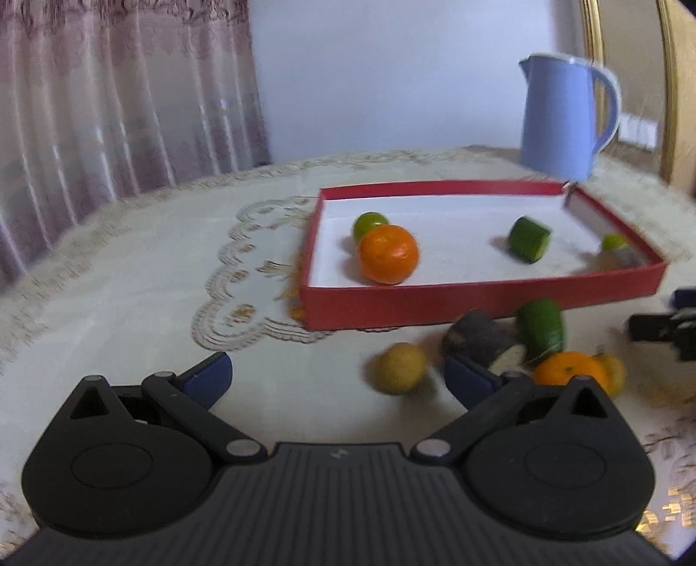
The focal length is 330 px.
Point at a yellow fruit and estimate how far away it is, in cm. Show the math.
Position in the image: (399, 368)
Edges: (378, 363), (425, 374)
Span in the image = √((425 - 378)² + (374 - 363)²) = 48 px
Real span ≈ 2.4 cm
Depth = focal length × real span / span in the image = 330 × 2.4 / 48 = 16.5 cm
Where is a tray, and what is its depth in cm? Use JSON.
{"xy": [479, 301], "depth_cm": 18.6}
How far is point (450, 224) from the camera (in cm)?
31.6
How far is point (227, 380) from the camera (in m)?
0.132
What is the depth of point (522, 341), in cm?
16.4
